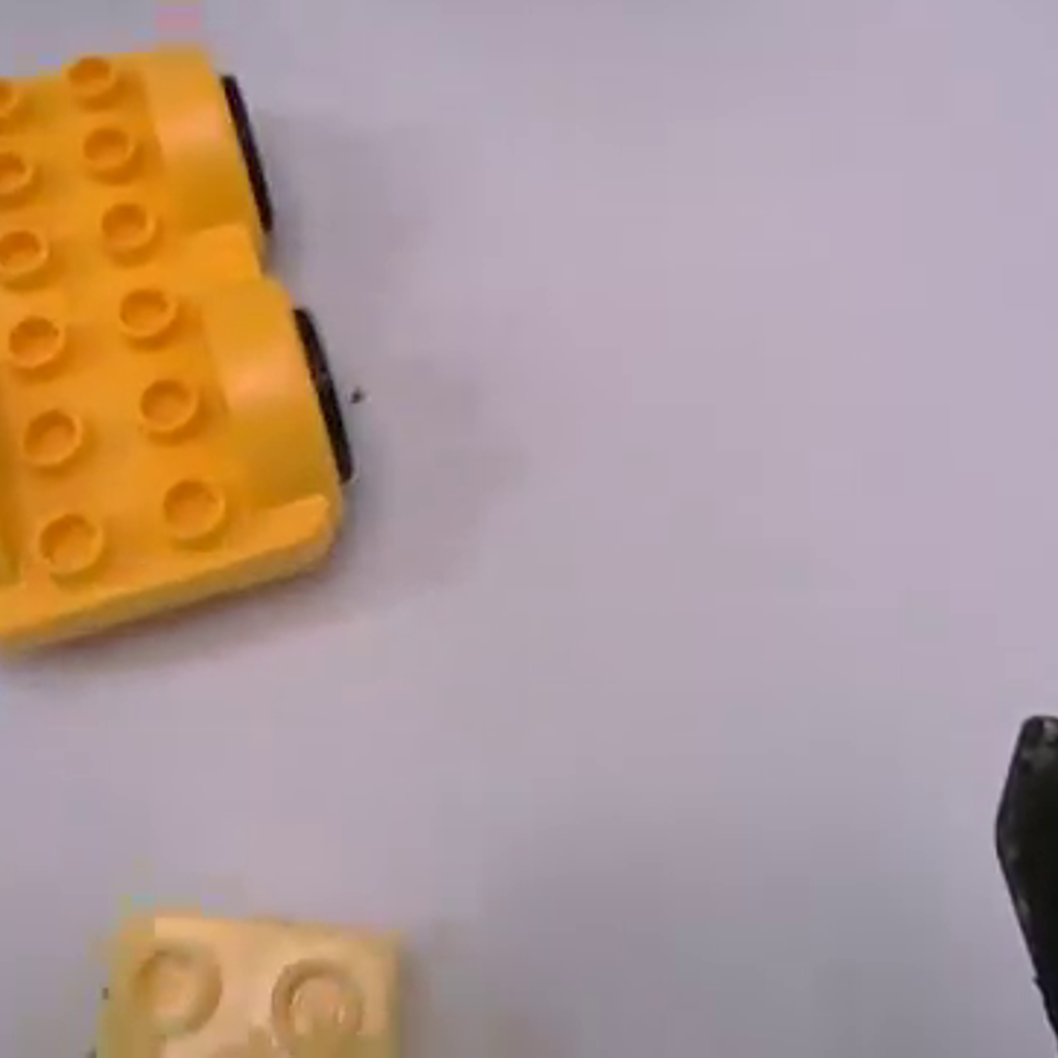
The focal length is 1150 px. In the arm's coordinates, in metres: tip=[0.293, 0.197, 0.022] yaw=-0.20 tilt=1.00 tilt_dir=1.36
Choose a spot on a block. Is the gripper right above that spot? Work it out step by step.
Block: at (206, 986)
Going straight down, the gripper lands at: (447, 891)
Error right in the image ~ -0.026 m
Error up in the image ~ -0.011 m
Image right, in the arm's axes = (cos(yaw), sin(yaw)) = (cos(-0.20), sin(-0.20)) = (0.980, -0.199)
Image up, in the arm's axes = (-sin(yaw), cos(yaw)) = (0.199, 0.980)
Move = error right * image right + error up * image up = -0.026 * (0.980, -0.199) + (-0.011) * (0.199, 0.980) = (-0.028, -0.006) m
Target = tip + move = (0.293, 0.197) + (-0.028, -0.006) = (0.265, 0.191) m
Length of the move = sqrt((-0.028)**2 + (-0.006)**2) = 0.029 m
Lined up (within 0.02 m)? 0.029 >= 0.02, so no
